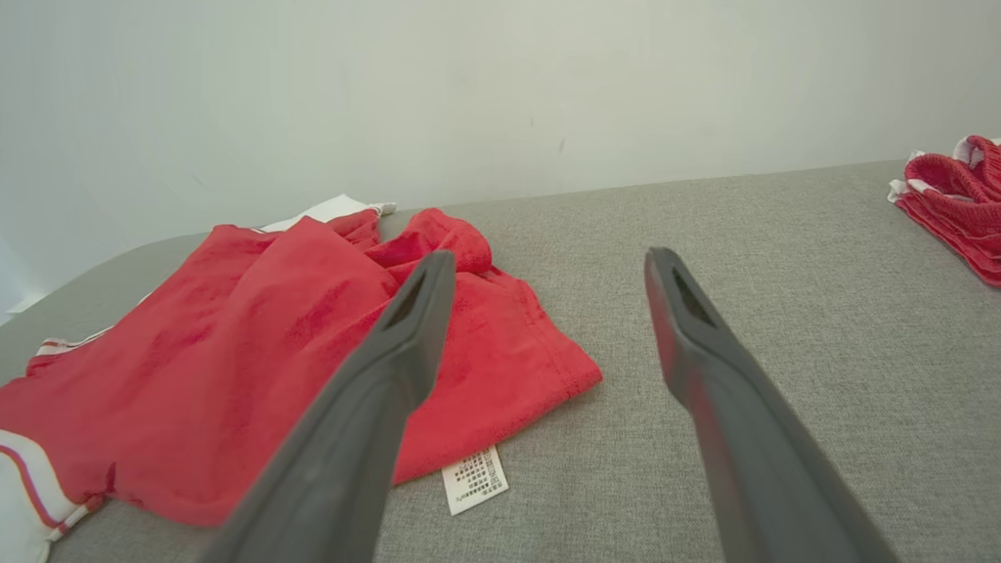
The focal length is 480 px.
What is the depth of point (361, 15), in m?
0.59
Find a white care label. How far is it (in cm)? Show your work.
Pixel: (476, 474)
Opposite edges: (446, 492), (501, 467)
Span in the image = sqrt((501 - 446)**2 + (492 - 467)**2) = 60 px
True span ~ 2.6 cm
Distance = focal length * true span / span in the image = 480 * 2.6 / 60 = 20.8 cm
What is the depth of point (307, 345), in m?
0.26
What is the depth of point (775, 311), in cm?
26.5
